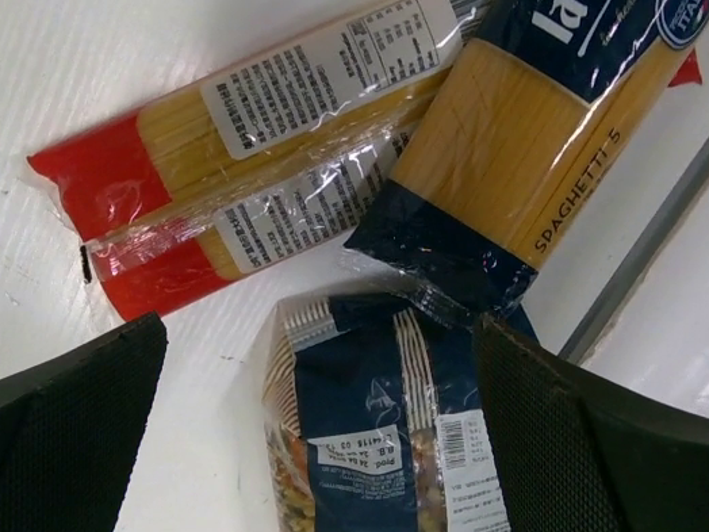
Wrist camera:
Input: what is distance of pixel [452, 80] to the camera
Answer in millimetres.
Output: 208 millimetres
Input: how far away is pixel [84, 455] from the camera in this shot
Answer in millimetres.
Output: 101 millimetres
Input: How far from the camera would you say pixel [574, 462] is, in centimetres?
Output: 8.4 centimetres
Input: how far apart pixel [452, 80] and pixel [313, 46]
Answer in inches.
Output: 2.2 inches
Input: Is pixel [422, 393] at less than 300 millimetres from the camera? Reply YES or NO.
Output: YES
